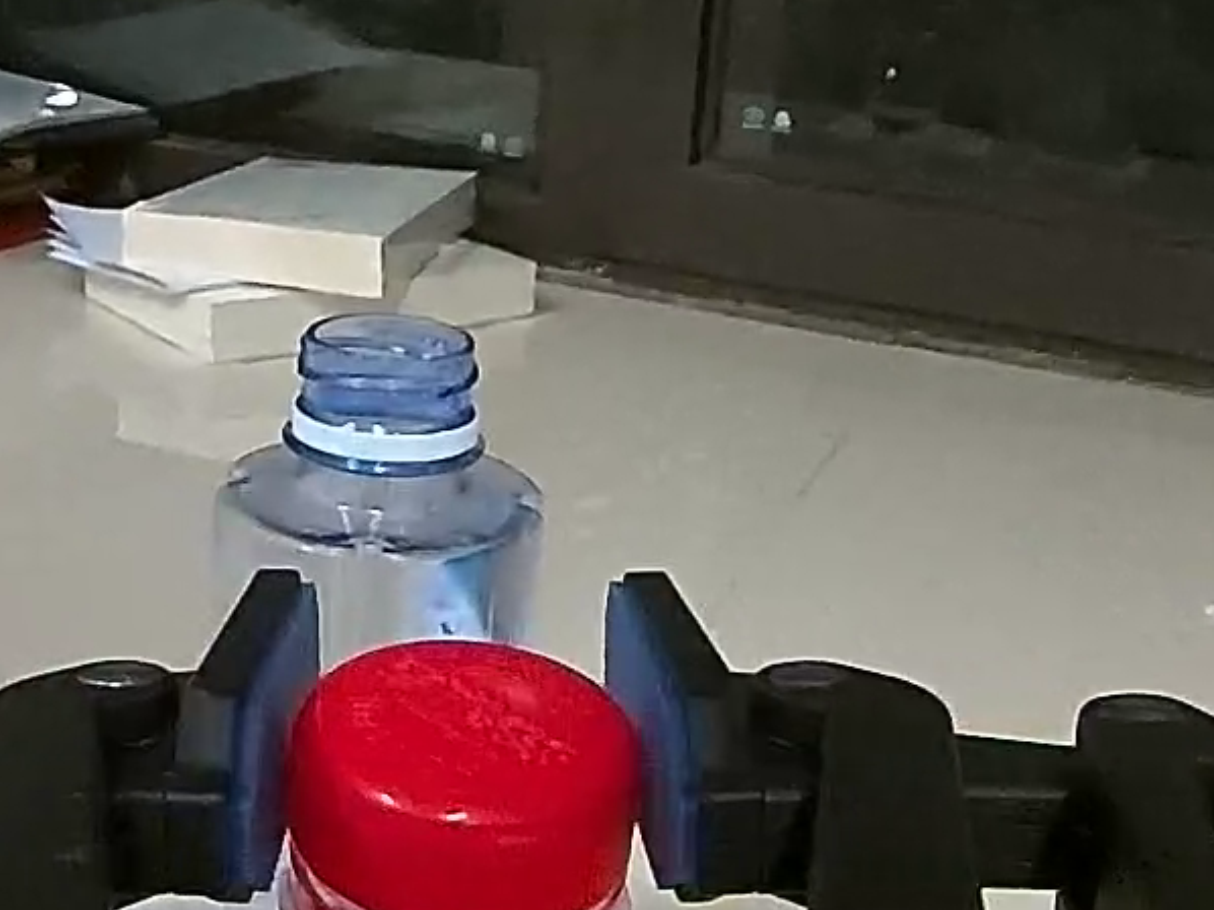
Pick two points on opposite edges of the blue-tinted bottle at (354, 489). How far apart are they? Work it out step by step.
Real size ≈ 5.2 cm
Endpoints: (220, 489), (536, 489)
Apparent size = 536 - 220 = 316 px
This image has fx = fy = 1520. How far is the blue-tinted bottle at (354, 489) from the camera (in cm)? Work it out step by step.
Depth = focal length · real size / apparent size = 1520 · 5.2 / 316 = 25.0 cm
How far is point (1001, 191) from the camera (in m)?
0.89
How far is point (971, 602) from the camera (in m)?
0.56
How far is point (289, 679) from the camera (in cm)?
11.8
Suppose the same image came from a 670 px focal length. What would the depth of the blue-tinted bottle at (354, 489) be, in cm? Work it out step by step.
Depth = focal length · real size / apparent size = 670 · 5.2 / 316 = 11.0 cm
